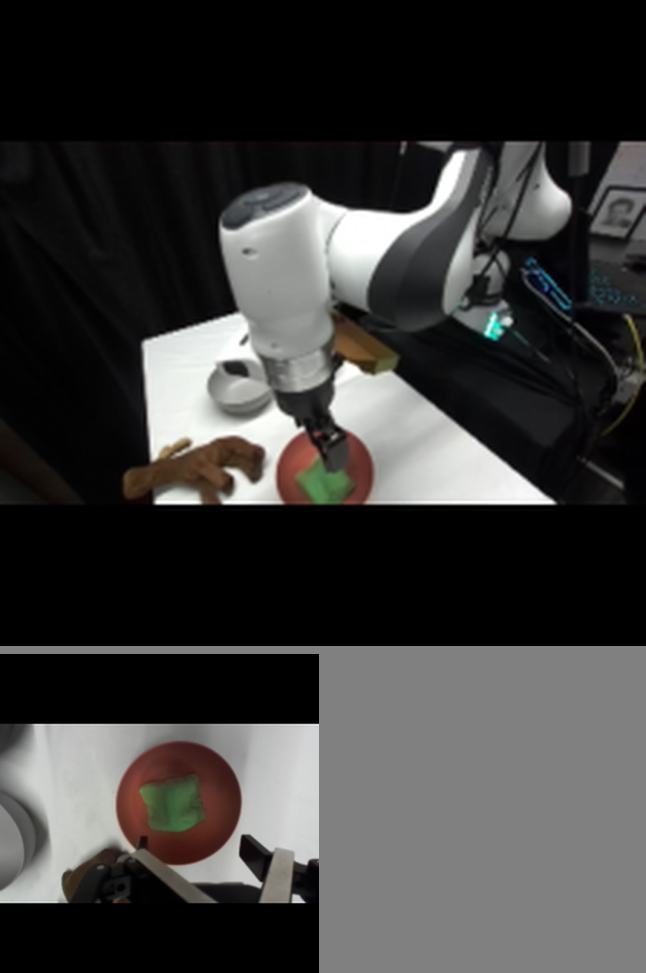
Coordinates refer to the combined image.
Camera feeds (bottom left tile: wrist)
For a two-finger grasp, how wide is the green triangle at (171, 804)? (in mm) 81 millimetres
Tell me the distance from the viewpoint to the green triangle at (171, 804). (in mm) 247 millimetres
